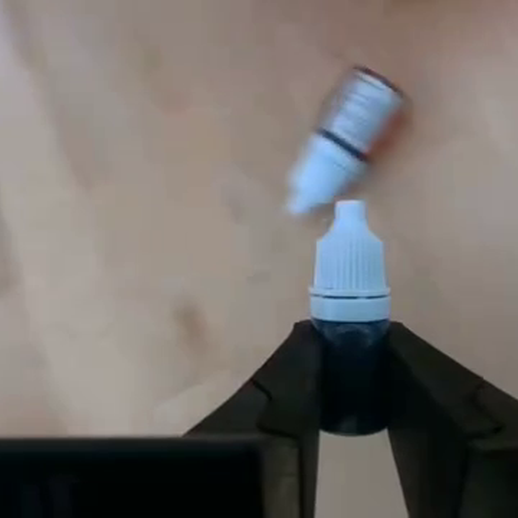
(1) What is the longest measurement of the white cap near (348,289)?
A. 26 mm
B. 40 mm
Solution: A.
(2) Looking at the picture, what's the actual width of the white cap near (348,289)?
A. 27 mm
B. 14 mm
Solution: B.
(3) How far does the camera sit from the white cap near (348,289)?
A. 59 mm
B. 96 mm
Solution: B.
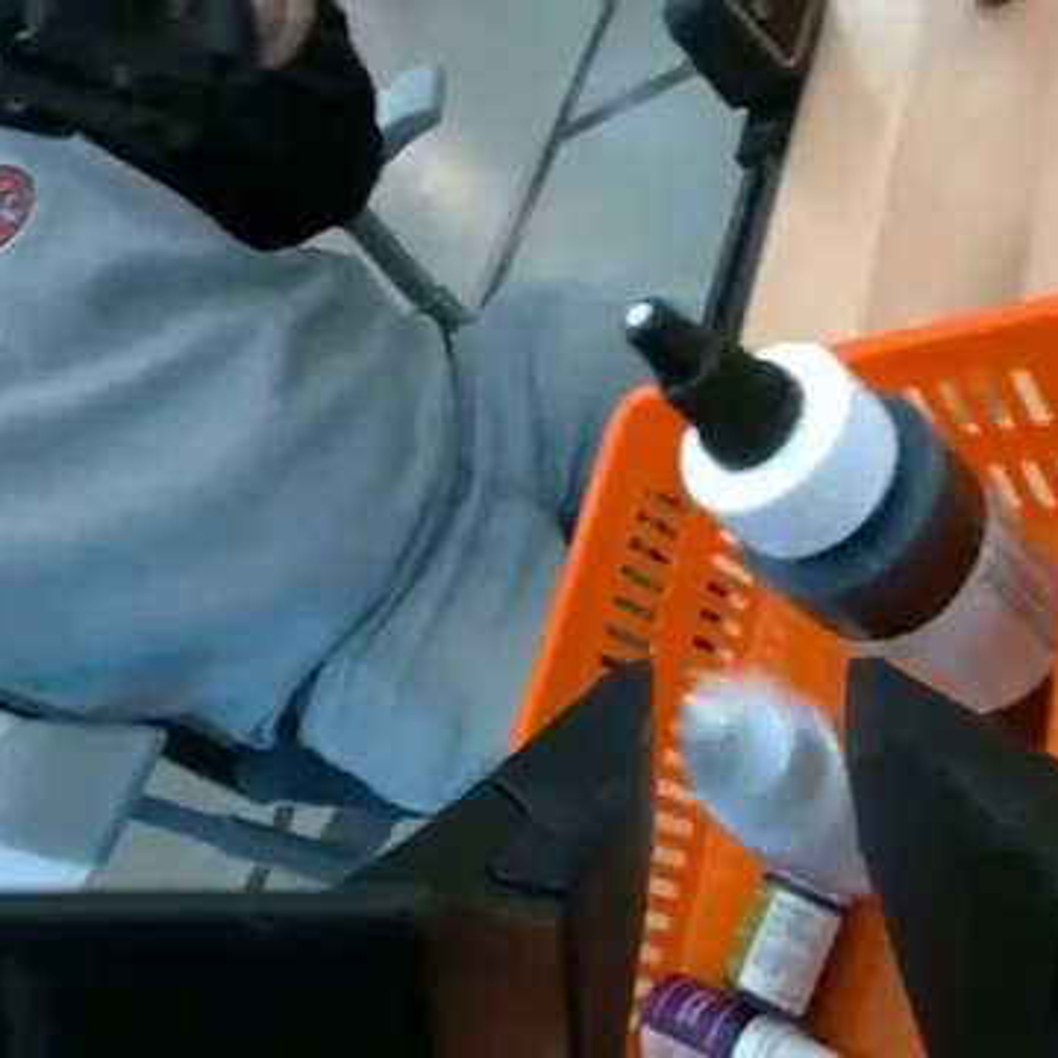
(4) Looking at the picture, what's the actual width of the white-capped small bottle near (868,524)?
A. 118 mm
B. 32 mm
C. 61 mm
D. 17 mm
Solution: B.
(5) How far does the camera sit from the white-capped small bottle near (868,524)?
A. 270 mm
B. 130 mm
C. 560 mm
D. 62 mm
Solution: B.
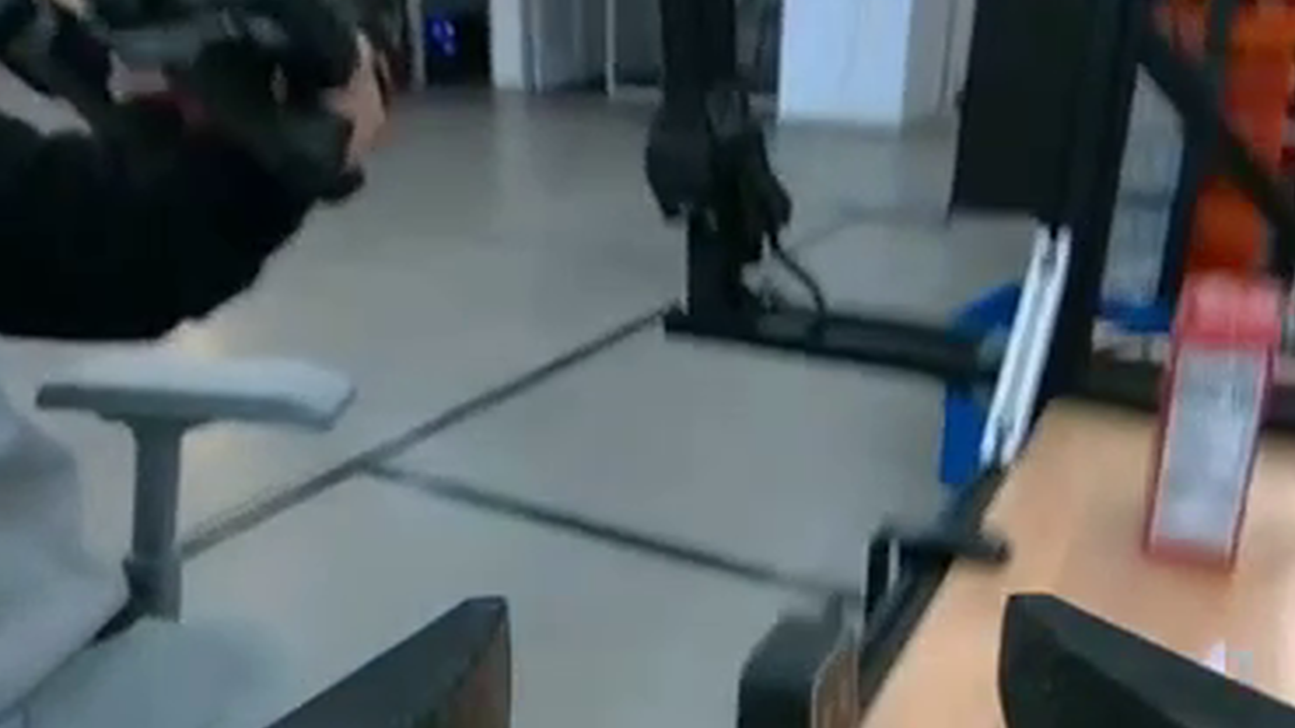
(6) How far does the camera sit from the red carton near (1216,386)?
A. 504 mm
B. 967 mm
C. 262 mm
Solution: A.
